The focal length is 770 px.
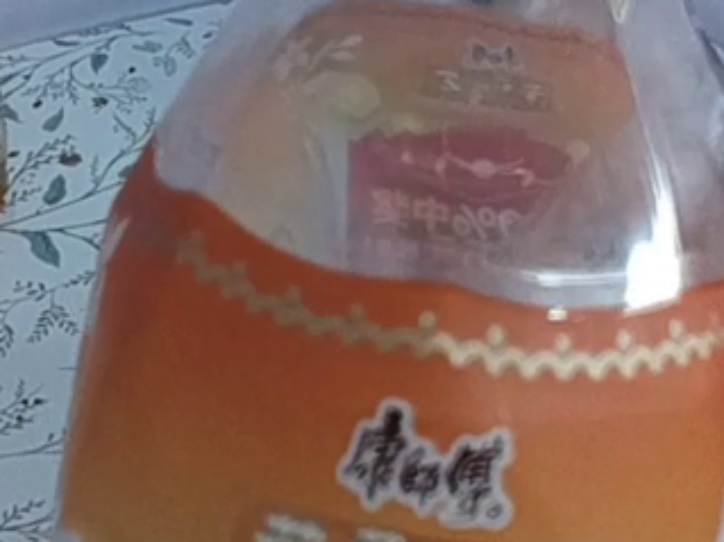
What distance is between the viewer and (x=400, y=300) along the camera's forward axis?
47mm

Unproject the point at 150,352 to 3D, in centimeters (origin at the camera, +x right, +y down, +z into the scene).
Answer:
(-1.5, 0.6, 5.3)

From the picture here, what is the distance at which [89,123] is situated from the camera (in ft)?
1.751

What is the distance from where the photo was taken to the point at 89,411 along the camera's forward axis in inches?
2.22

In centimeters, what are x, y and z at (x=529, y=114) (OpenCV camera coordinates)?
(1.2, -1.1, 5.4)

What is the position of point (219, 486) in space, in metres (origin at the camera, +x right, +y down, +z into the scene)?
(-0.009, 0.014, 0.048)

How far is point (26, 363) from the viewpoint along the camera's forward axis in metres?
0.380

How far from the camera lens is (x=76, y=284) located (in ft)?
1.391

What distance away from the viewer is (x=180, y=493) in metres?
0.049

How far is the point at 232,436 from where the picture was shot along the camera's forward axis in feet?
0.159

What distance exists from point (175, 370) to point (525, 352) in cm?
2.3

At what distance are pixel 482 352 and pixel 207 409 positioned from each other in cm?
1.8

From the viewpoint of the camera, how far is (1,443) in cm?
34.4

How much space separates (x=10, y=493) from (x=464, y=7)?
0.344 m

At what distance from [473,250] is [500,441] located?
0.040 ft

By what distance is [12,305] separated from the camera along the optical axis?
0.405m

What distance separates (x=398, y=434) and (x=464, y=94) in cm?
2.4
